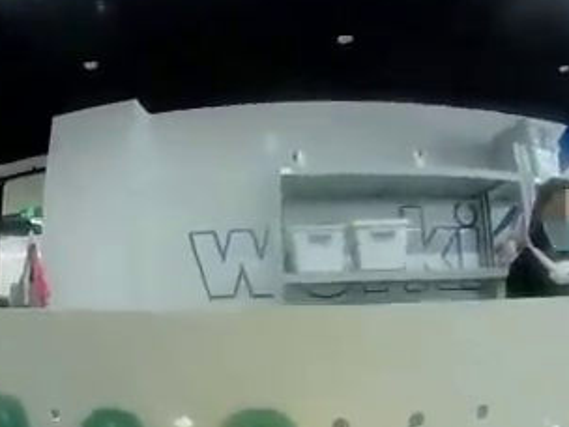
Can you tell how far the surface at [375, 117] is from the camera? No need to be exact. Say it as you would aloud.
two hundred eighty-eight centimetres
is the surface at [135, 375] nearer to camera compared to the surface at [324, 107]
Write 1 for yes and 0 for no.
1
What's the z-distance of the surface at [124, 263] from the camera? No need to be exact. Say it as you would aloud.
two hundred forty-nine centimetres
Range to the surface at [206, 263]? No need to be exact. Say it as you would aloud.
two hundred sixty-four centimetres
For this image, determine the depth of the surface at [373, 150]. No need to be exact. Say it as you would aloud.
two hundred eighty-two centimetres
